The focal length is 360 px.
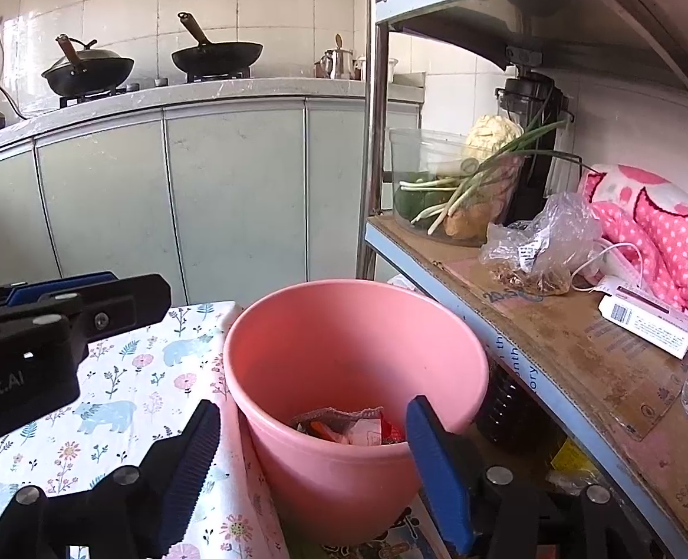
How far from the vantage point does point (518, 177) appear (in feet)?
1.617

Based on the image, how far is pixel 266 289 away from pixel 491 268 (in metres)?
0.861

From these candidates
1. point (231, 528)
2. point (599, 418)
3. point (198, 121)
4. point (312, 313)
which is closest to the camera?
point (231, 528)

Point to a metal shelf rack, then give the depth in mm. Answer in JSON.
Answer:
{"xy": [577, 346], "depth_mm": 299}

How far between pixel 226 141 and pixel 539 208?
0.783 metres

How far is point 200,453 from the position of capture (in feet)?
0.297

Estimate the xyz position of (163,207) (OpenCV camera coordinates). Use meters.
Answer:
(-0.499, -0.212, 0.916)

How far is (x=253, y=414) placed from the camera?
22.2cm

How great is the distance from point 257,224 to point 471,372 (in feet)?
2.861

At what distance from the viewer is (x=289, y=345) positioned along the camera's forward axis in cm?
37.2

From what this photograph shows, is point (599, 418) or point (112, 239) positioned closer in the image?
point (599, 418)

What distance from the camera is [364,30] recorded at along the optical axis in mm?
1297

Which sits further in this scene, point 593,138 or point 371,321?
point 593,138

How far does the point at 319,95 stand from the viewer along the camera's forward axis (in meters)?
0.936

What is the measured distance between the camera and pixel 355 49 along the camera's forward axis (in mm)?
1402

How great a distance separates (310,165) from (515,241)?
0.775 metres

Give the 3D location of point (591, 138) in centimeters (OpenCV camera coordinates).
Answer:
(47.9, -28.0, 54.2)

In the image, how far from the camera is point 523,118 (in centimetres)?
52.8
